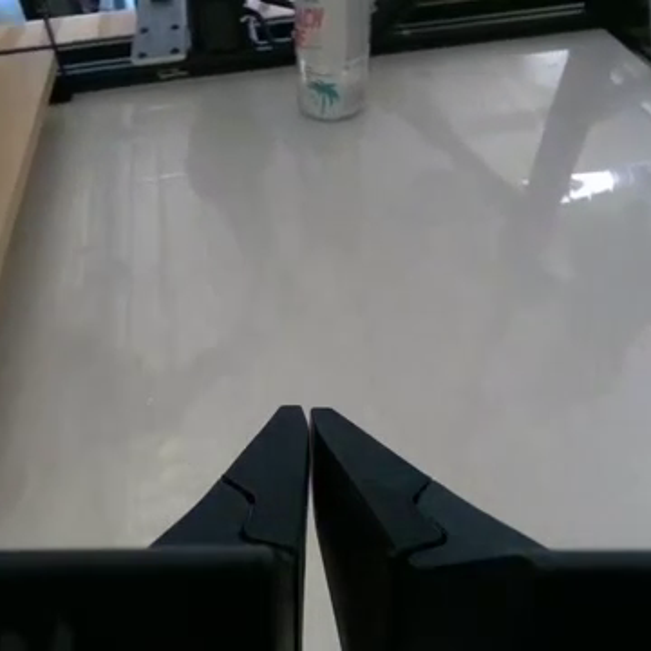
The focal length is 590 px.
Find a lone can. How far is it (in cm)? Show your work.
Location: (331, 58)
Edges: (297, 60), (367, 60)
Span in pixels = 367 − 297 = 70 px
Physical span ≈ 5.4 cm
Distance = focal length × physical span ÷ span in pixels = 590 × 5.4 ÷ 70 = 45.5 cm
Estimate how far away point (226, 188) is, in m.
0.43
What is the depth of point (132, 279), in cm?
37.5
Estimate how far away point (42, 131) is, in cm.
50.4
